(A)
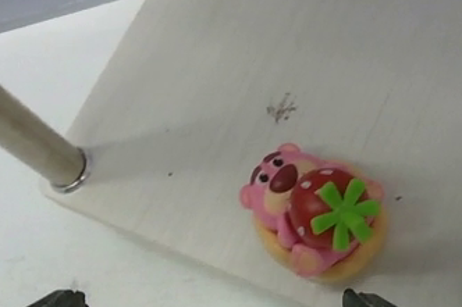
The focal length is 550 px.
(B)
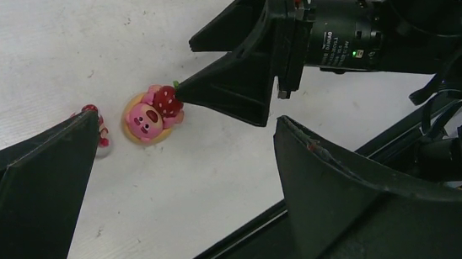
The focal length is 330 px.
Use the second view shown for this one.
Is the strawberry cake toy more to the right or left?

left

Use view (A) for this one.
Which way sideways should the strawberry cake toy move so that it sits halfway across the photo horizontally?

left

